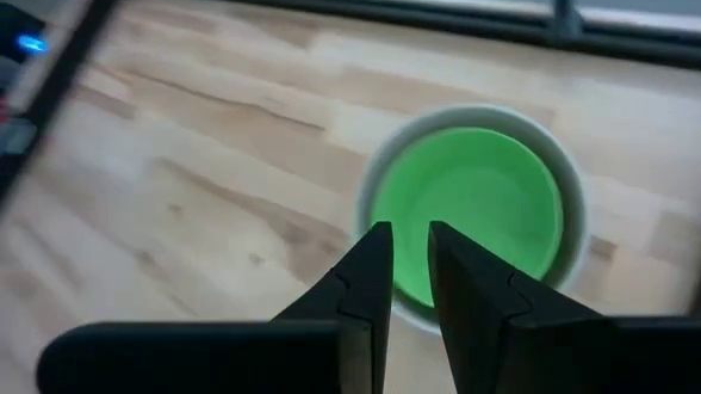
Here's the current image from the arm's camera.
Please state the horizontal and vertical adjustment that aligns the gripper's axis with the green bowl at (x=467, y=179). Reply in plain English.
It's 0.056 metres right and 0.052 metres down in the gripper's frame.
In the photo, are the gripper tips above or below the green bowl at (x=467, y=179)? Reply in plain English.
The gripper tips appear below the green bowl at (x=467, y=179) in the photo.
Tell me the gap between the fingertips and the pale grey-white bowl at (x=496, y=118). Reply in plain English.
Around 0.174 metres, I'd say.
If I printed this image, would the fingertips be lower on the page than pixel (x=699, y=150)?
Yes.
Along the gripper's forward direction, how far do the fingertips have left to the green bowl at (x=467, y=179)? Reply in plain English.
About 0.185 metres along the axis.
